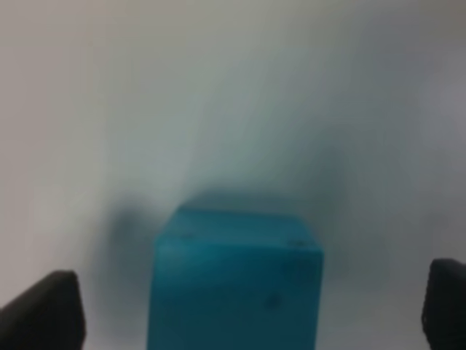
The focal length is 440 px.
[request] vertical offset, wrist-cam image, gripper line to the blue cube at (237, 285)
[reply] up by 0.8 cm
[request] What left-right shift would put the TCP in line with the blue cube at (237, 285)?
[reply] left by 0.3 cm
